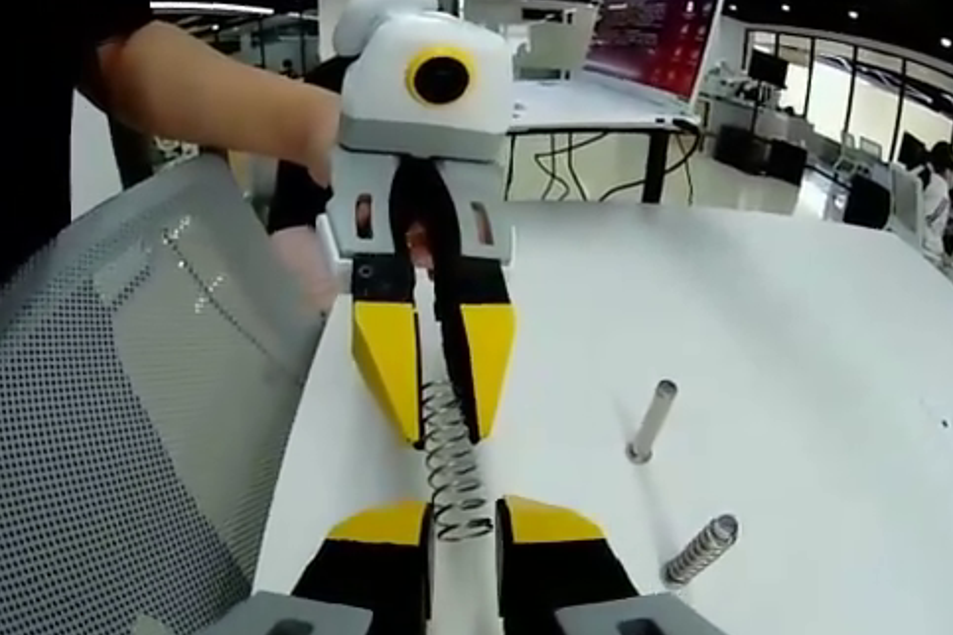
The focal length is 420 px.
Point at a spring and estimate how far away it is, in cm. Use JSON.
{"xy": [454, 476], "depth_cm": 12.7}
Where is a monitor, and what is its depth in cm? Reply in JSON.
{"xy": [659, 0], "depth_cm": 40.1}
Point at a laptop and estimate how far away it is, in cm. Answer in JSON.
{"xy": [638, 79], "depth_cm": 47.9}
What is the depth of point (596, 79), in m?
0.593
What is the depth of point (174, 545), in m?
0.157
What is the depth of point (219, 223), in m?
0.266
